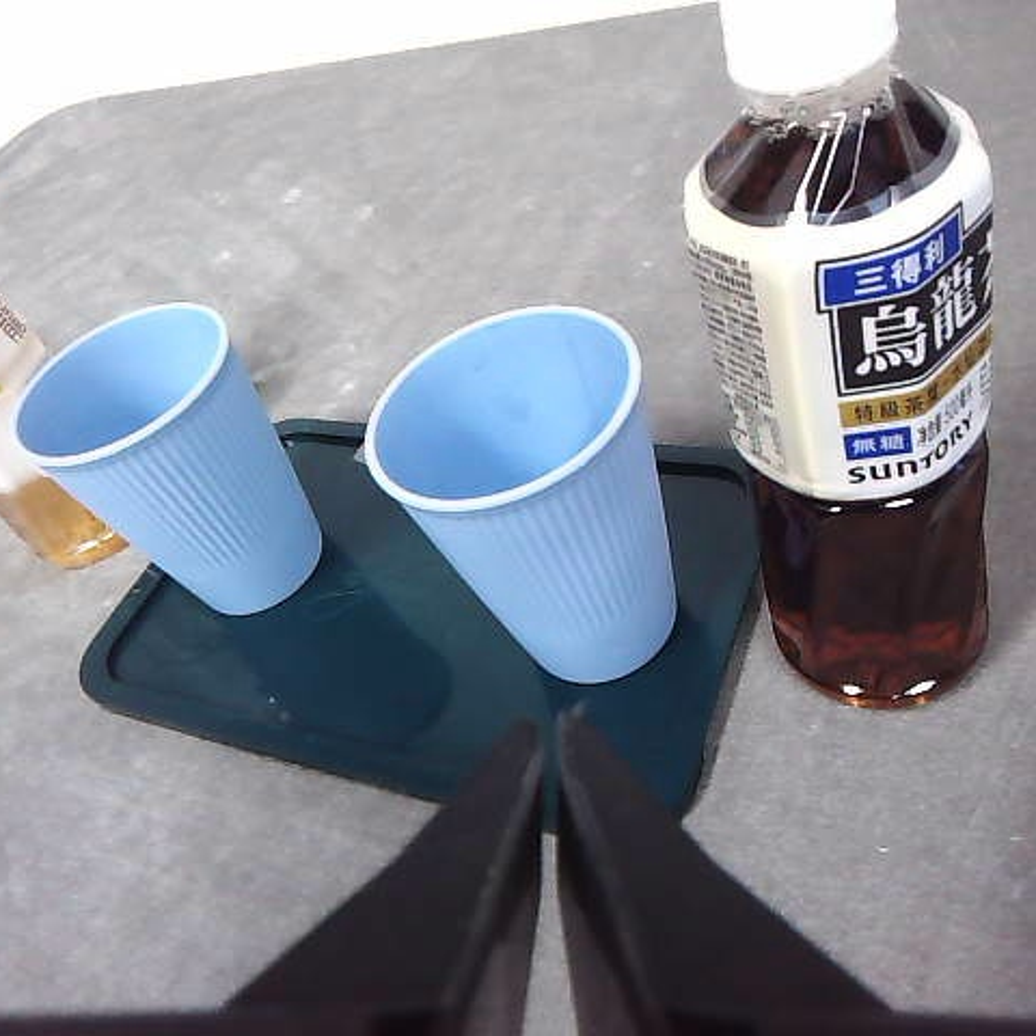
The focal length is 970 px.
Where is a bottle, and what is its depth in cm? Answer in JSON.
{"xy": [840, 203], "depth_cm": 18.2}
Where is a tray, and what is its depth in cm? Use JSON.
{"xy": [380, 678], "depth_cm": 35.7}
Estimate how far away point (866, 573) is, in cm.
25.1
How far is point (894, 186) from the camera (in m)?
0.180
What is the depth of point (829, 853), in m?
0.274
